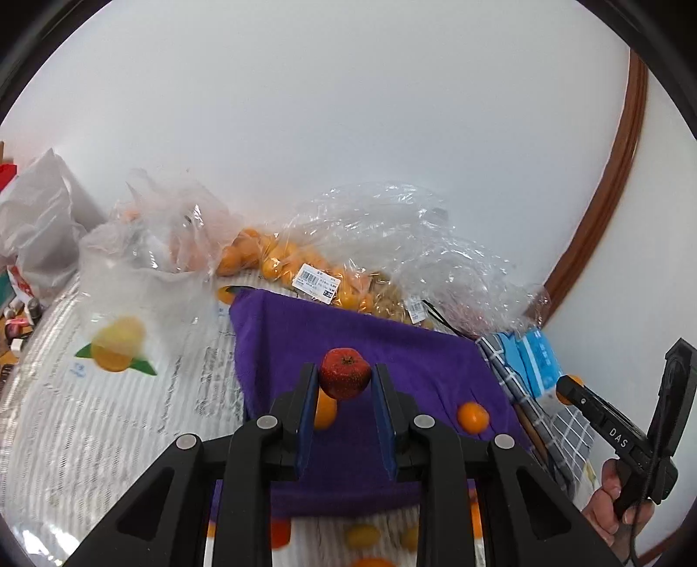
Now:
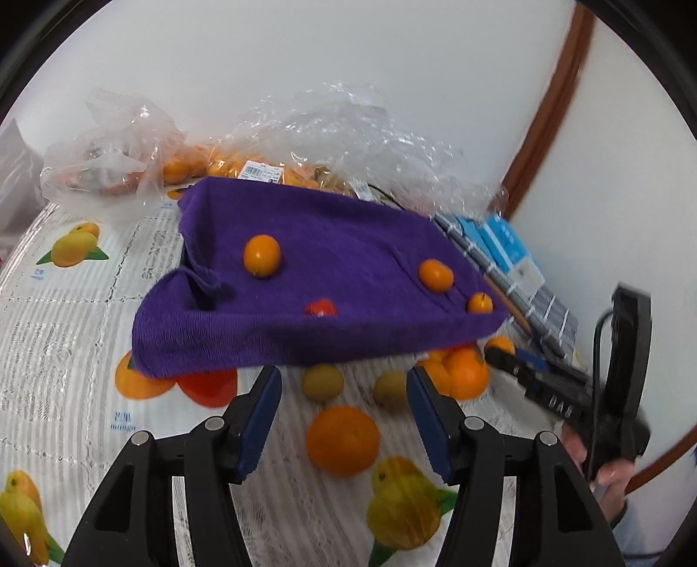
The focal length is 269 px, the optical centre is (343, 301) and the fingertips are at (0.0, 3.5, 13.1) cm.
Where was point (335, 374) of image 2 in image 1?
[372, 532]
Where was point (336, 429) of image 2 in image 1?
out of view
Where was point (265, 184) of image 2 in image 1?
[322, 305]
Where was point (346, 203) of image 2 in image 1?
[400, 331]
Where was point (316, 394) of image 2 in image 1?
[355, 545]
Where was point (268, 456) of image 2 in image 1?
out of view
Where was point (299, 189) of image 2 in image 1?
[355, 315]
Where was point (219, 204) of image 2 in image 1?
[275, 326]
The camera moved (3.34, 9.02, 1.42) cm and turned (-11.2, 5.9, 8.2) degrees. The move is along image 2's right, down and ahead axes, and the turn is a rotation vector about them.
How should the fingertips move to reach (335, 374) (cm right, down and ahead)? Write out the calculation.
Same point in image 1: (372, 532)
Lens distortion: too large to triangulate
Estimated depth ~ 16.0 cm
Right of the camera = (x - centre x) * depth / focal length = (335 - 343) * 16.0 / 269 = -0.5 cm
Down from the camera = (y - centre y) * depth / focal length = (374 - 301) * 16.0 / 269 = 4.3 cm
Offset = (right, down, depth) - fingertips = (-0.5, 4.3, 16.0) - (0.0, 3.5, 13.1) = (-0.5, 0.8, 2.9) cm
If I closed now, would that point be between the fingertips? no
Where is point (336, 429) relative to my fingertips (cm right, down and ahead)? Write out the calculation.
Same point in image 1: out of view, so can't triangulate
Estimated depth ~ 12.5 cm
Right of the camera ~ -0.4 cm
Down from the camera ~ 6.5 cm
Offset = (right, down, depth) - fingertips = (-0.4, 6.5, 12.5) - (0.0, 3.5, 13.1) = (-0.4, 3.0, -0.6) cm
If I closed now, would that point be between the fingertips? no
